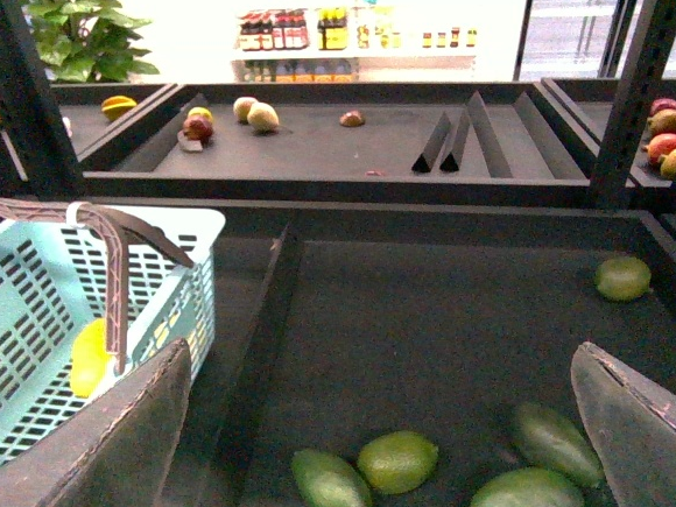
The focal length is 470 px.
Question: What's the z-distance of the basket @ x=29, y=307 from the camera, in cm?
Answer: around 61.0 centimeters

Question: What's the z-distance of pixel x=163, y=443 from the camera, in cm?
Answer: around 8.6 centimeters

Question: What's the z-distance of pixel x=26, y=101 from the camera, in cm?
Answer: around 82.9 centimeters

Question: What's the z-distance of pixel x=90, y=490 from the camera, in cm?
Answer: around 6.6 centimeters

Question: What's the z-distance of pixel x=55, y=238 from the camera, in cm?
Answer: around 61.4 centimeters

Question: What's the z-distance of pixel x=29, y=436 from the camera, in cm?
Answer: around 53.9 centimeters

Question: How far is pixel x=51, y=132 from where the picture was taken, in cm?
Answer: around 86.9 centimeters

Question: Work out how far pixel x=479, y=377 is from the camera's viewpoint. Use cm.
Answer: around 60.7 centimeters

